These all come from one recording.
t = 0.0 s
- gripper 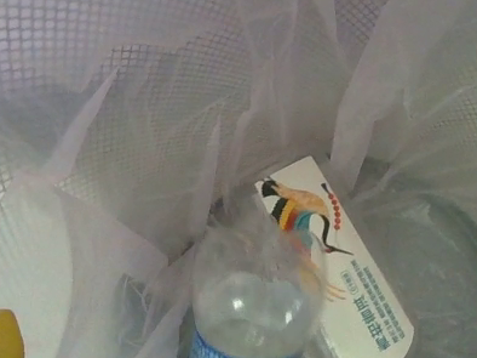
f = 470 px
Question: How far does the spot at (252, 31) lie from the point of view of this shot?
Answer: 0.167 meters

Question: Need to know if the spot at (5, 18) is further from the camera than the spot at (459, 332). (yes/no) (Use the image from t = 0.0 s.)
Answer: no

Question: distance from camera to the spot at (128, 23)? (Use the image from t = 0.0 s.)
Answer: 0.138 meters

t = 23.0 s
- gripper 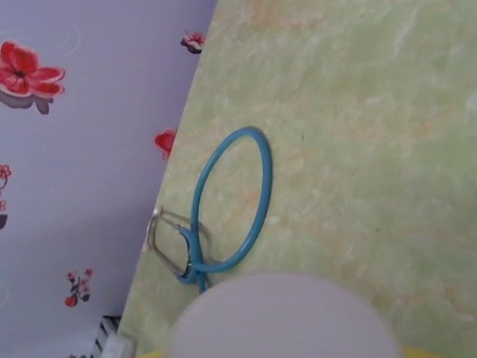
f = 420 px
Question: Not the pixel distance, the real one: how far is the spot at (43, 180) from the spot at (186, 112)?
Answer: 0.240 meters

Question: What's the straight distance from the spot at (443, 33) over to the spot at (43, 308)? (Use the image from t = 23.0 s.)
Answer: 0.678 meters

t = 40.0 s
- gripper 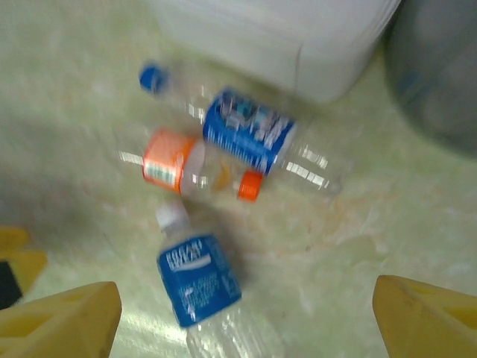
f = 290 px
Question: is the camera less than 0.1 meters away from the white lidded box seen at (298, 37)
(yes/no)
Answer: no

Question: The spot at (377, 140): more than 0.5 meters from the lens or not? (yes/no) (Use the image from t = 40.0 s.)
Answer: no

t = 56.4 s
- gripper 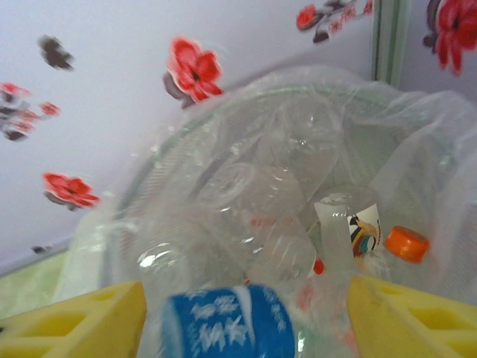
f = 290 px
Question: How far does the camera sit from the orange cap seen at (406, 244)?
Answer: 0.237 meters

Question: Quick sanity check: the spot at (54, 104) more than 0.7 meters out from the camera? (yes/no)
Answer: no

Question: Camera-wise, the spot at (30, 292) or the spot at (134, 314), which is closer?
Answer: the spot at (134, 314)

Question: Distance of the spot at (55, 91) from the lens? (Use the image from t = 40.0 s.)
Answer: 0.370 meters

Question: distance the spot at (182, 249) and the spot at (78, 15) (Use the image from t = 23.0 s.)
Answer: 0.380 meters

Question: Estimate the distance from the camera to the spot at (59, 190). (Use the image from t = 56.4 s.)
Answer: 0.537 meters

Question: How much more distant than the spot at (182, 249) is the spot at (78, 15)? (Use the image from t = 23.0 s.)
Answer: 0.093 meters

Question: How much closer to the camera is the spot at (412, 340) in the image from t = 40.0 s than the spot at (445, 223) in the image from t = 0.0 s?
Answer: 0.233 meters

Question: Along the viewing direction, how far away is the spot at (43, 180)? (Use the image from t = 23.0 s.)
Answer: 0.658 meters

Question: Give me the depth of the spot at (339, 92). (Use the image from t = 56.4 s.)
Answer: 0.247 meters

